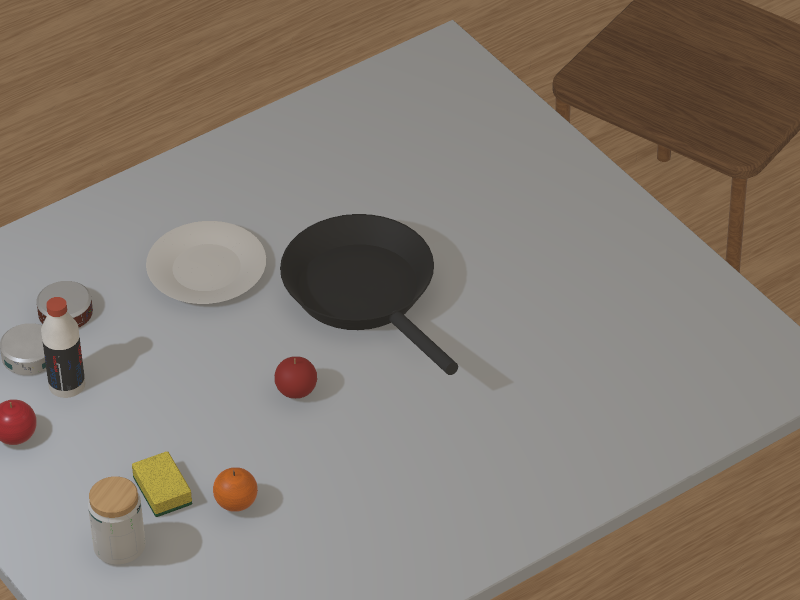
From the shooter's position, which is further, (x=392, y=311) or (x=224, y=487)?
(x=392, y=311)

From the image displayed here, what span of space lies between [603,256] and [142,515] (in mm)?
912

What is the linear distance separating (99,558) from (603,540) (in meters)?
1.331

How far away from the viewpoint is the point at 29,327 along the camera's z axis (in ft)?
15.768

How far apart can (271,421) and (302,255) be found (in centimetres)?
34.3

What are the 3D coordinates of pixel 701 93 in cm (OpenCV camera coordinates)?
(55.2, -37.8, 573.4)

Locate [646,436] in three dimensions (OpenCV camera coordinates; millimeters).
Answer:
(367, 203, 4668)

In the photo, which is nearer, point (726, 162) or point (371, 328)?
point (371, 328)

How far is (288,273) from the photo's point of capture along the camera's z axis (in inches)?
192.51

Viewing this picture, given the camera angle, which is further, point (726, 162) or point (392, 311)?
point (726, 162)

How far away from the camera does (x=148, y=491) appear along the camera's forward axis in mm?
4565

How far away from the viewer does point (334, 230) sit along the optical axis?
4.960 m

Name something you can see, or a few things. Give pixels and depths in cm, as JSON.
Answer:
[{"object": "plate", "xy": [206, 262], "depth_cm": 494.7}, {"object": "bottle", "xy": [62, 350], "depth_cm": 467.5}]

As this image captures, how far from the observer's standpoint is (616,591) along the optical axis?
548.8 centimetres

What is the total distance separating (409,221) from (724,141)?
0.860 m

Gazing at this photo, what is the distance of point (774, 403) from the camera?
4712mm

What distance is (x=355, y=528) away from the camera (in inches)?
179.04

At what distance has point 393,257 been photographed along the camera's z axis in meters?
4.948
